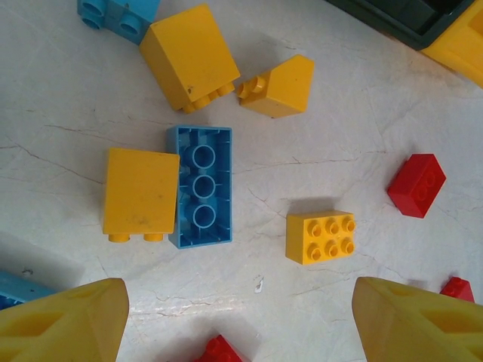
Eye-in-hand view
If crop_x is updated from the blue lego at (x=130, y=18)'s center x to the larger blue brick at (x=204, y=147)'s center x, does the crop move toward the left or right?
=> right
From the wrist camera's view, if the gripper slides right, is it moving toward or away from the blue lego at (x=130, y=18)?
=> away from
